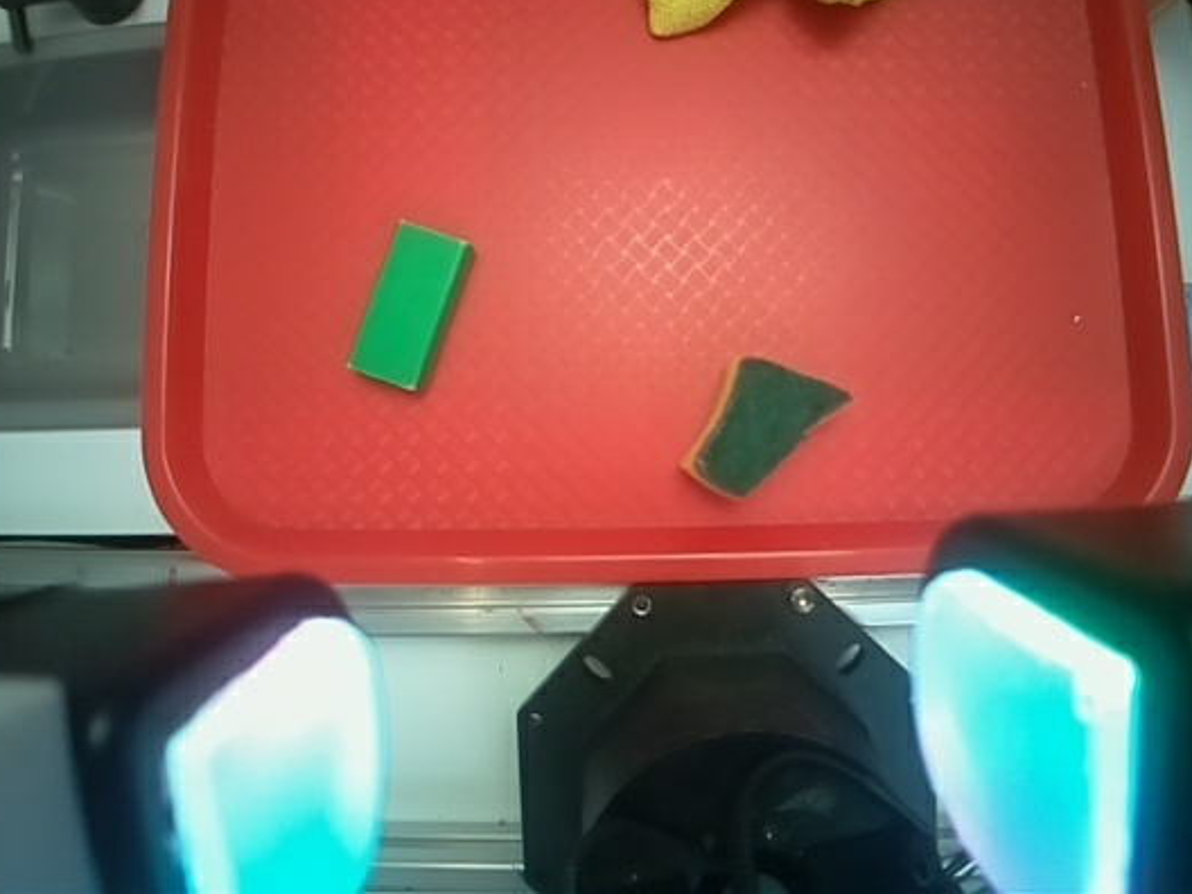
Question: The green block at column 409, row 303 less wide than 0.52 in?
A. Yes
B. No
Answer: B. No

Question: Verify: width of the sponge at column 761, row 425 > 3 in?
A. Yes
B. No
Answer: B. No

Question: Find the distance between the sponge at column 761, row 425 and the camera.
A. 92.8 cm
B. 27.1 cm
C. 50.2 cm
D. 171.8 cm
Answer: B. 27.1 cm

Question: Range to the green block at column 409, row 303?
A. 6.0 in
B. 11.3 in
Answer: B. 11.3 in

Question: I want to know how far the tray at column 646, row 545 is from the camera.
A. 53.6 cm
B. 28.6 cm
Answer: B. 28.6 cm

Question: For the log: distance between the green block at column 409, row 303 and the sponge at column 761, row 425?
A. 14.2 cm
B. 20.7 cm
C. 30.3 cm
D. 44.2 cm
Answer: A. 14.2 cm

